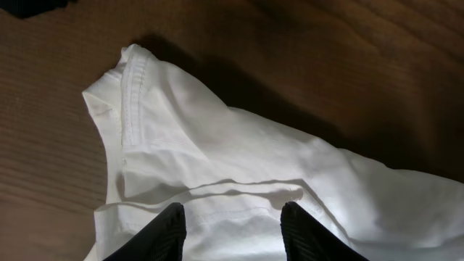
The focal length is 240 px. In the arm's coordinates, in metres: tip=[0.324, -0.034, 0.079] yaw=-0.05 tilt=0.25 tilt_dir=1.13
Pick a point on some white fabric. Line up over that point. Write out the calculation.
White fabric: pixel (199, 154)
Going straight down, the gripper lands at: (223, 158)
Gap right in the picture ≈ -0.017 m
Gap up in the picture ≈ 0.002 m
Picture right, in the arm's axes = (cos(yaw), sin(yaw)) = (cos(-0.05), sin(-0.05)) = (0.999, -0.050)
Picture up, in the arm's axes = (-sin(yaw), cos(yaw)) = (0.050, 0.999)
Move = gap right * picture right + gap up * picture up = -0.017 * (0.999, -0.050) + 0.002 * (0.050, 0.999) = (-0.017, 0.003) m
Goal = tip + move = (0.324, -0.034) + (-0.017, 0.003) = (0.307, -0.031) m
Distance to move = sqrt((-0.017)^2 + 0.003^2) = 0.017 m
Lined up already (within 0.02 m)? 0.017 < 0.02, so yes
